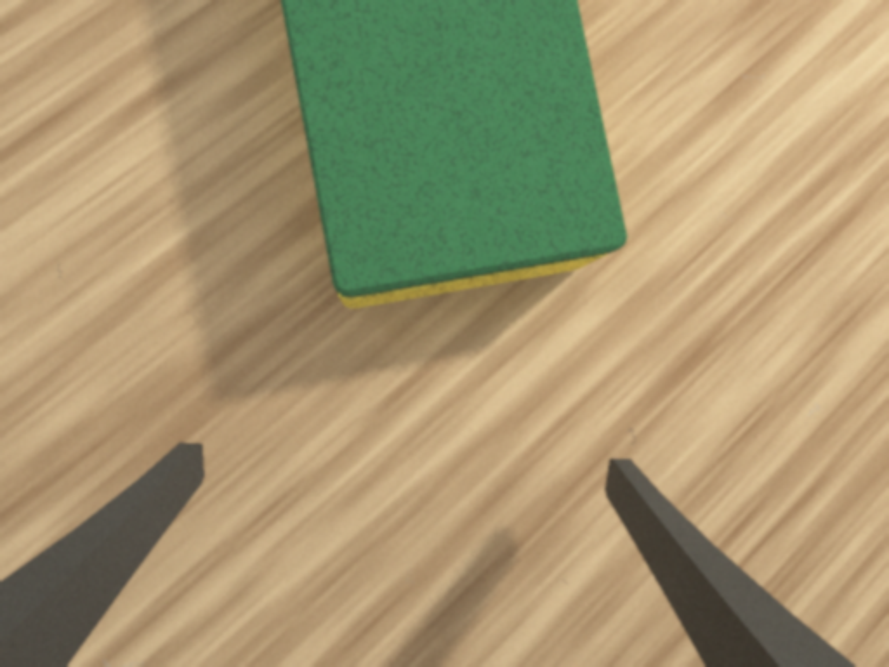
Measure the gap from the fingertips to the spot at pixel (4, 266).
roughly 4.0 in
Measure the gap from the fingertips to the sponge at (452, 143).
roughly 2.7 in
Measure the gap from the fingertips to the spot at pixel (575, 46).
roughly 3.9 in
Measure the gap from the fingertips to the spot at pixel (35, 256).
roughly 3.9 in
